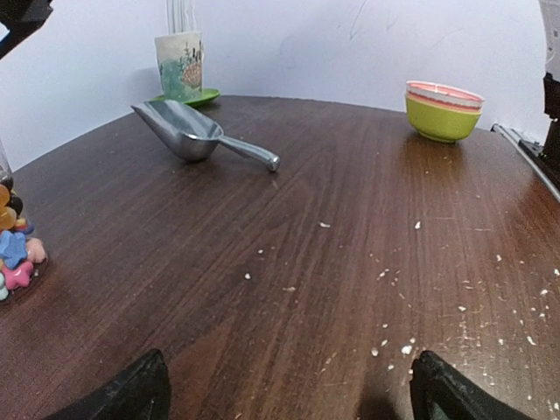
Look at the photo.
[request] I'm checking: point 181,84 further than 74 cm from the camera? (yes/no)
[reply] no
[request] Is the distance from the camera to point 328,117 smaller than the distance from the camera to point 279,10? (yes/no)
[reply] yes
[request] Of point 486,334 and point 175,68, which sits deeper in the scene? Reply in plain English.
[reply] Seen from the camera, of point 486,334 and point 175,68 the further one is point 175,68.
